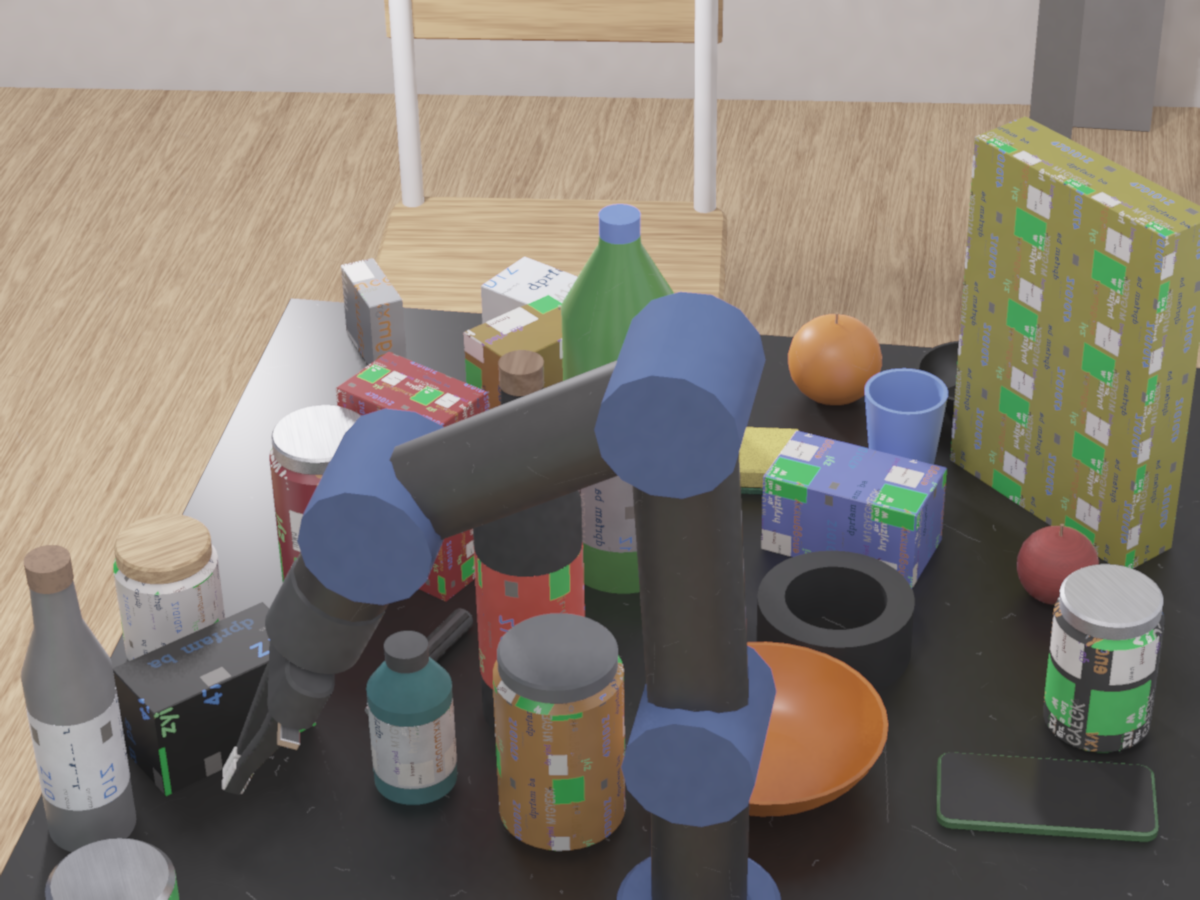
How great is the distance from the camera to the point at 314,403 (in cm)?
222.9

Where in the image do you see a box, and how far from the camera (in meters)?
(853,503), 1.984 meters

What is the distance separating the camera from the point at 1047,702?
1.855 m

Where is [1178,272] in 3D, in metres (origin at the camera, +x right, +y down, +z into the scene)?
(0.418, -0.128, 1.873)

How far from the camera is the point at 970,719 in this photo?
6.162ft

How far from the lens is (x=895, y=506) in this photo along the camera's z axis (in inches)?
77.70

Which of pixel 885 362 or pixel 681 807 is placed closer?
pixel 681 807

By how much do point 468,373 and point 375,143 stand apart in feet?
8.160

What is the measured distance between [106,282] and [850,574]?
94.51 inches

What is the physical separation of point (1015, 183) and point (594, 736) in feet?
1.823

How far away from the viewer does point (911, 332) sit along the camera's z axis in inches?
155.85

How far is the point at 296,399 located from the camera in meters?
2.235

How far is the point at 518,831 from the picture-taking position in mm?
1770

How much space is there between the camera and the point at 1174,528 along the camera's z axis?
81.22 inches

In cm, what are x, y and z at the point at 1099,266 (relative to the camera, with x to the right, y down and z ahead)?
(36.8, -13.5, 191.1)

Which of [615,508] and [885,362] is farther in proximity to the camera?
[885,362]

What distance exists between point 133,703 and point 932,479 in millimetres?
632

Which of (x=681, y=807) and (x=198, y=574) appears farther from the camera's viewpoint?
(x=198, y=574)
